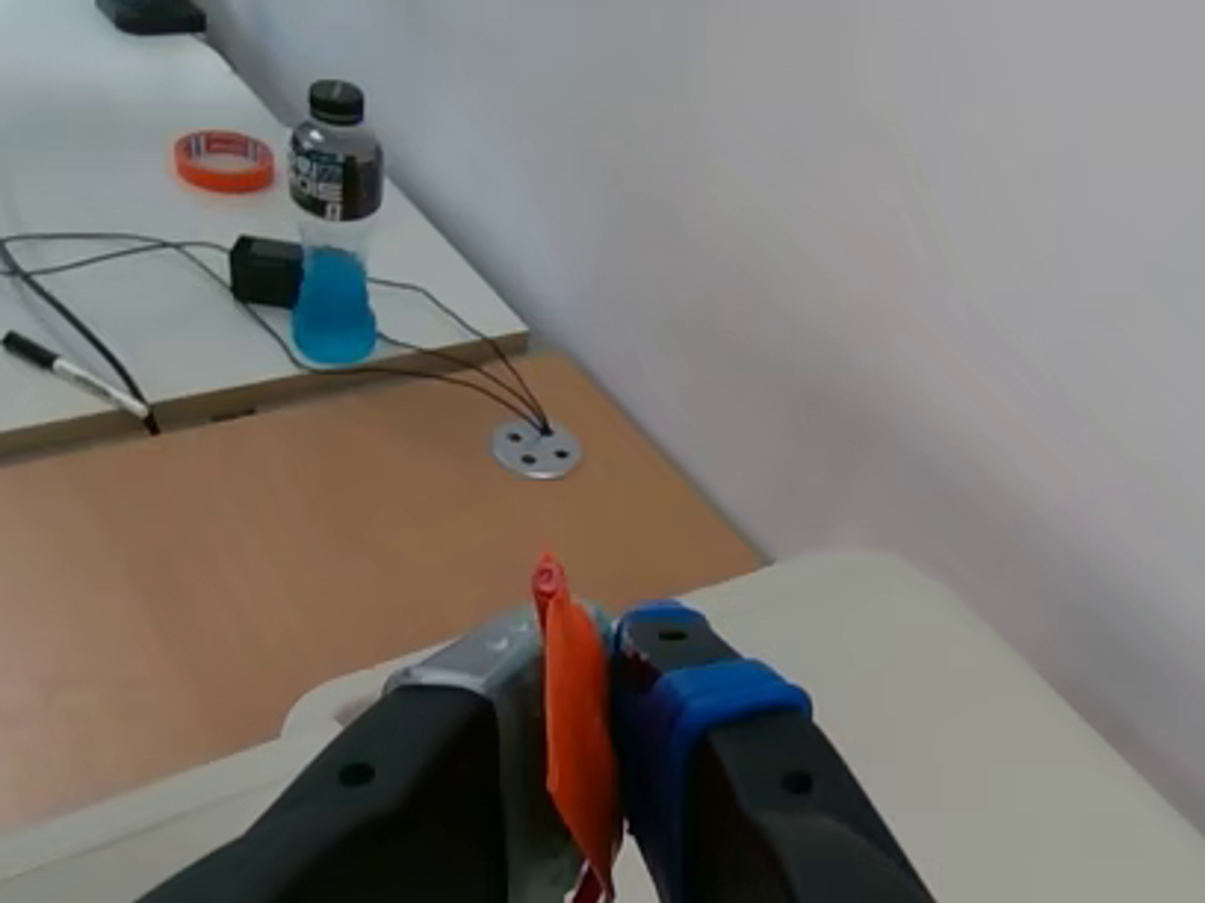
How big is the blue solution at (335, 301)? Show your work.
Actual span ≈ 9.3 cm
Edges: (335, 249), (335, 364)
Span in the image = 364 − 249 = 115 px
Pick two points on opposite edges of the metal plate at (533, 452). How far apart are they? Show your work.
Actual span ≈ 7.3 cm
Edges: (491, 447), (579, 454)
Span in the image = √((579 − 491)² + (454 − 447)²) = 88 px
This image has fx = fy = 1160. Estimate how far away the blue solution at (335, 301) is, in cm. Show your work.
Distance = focal length × actual span / span in the image = 1160 × 9.3 / 115 = 93.8 cm
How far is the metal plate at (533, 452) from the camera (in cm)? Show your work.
Distance = focal length × actual span / span in the image = 1160 × 7.3 / 88 = 96.2 cm
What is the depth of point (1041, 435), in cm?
71.2
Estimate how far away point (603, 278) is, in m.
1.000
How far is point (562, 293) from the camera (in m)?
1.055
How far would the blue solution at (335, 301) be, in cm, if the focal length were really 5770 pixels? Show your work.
Distance = focal length × actual span / span in the image = 5770 × 9.3 / 115 = 466.6 cm
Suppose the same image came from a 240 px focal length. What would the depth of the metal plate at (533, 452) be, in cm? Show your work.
Distance = focal length × actual span / span in the image = 240 × 7.3 / 88 = 19.9 cm
